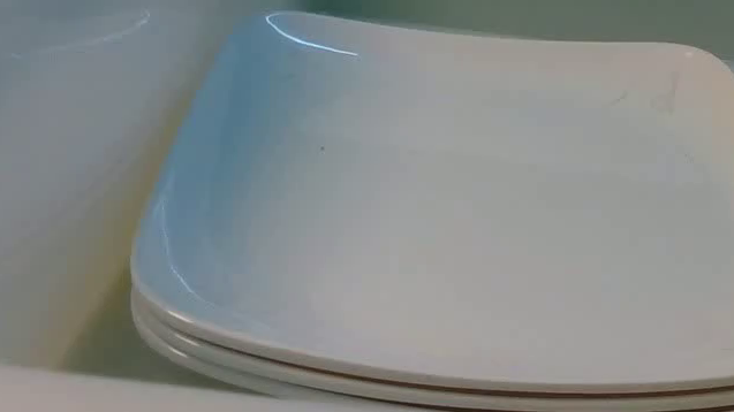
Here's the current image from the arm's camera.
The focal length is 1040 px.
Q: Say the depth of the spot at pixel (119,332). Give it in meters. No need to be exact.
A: Around 0.37 m
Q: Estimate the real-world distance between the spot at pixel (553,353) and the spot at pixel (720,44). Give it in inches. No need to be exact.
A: Around 12 in
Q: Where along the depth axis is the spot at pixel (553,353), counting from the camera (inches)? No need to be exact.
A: Around 13 in
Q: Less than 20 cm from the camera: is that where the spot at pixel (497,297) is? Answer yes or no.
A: No
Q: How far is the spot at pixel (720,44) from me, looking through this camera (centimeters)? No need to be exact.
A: Around 57 cm
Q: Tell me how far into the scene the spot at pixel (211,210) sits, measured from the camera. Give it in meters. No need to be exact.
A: Around 0.37 m
